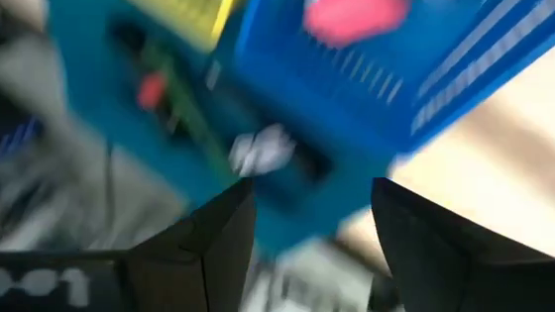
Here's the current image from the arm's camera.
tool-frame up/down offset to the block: up by 2.5 inches
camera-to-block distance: 6.3 inches
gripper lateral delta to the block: right by 0.9 inches
